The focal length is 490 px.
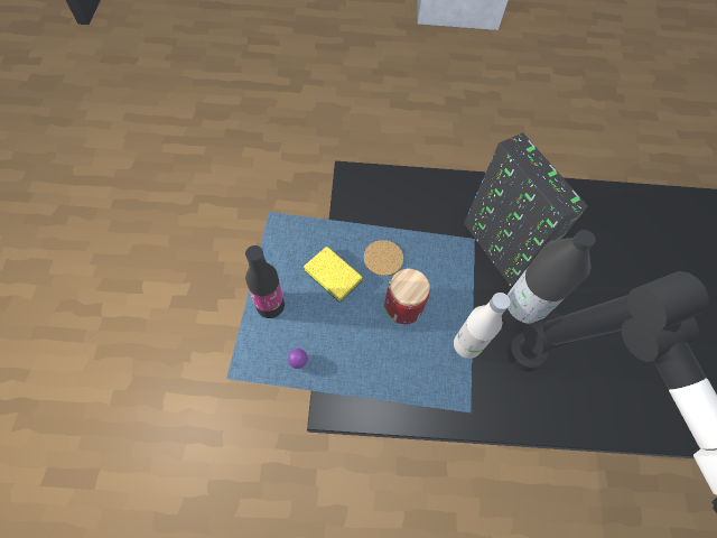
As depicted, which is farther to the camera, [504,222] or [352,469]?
[352,469]

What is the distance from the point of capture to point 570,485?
164.3 cm

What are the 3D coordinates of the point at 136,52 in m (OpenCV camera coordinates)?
(-1.138, -1.109, 2.495)

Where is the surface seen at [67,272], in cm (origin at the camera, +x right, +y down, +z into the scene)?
(-114.6, 1.5, 192.2)

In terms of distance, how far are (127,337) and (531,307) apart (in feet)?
4.884

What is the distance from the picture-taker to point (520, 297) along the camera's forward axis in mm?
951

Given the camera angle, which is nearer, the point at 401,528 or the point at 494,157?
the point at 494,157

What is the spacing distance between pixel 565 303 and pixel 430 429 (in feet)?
1.360

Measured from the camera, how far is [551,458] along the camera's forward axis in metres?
1.679

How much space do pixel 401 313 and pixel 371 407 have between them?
19.3cm

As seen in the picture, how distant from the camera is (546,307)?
0.926 meters

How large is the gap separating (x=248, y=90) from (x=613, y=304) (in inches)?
84.80

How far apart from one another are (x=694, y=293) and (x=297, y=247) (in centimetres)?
75.5

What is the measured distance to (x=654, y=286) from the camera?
597 millimetres

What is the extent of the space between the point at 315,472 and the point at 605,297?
1076 millimetres

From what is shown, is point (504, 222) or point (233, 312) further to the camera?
point (233, 312)

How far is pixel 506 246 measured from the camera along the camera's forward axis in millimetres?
1027

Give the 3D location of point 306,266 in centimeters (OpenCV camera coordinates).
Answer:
(-11.3, -0.6, 105.8)

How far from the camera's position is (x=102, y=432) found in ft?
5.444

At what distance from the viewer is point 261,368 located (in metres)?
0.978

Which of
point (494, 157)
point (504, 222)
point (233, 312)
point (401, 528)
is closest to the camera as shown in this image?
point (494, 157)

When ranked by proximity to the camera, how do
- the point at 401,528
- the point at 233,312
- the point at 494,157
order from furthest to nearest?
1. the point at 233,312
2. the point at 401,528
3. the point at 494,157

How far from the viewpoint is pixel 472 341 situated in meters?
0.923
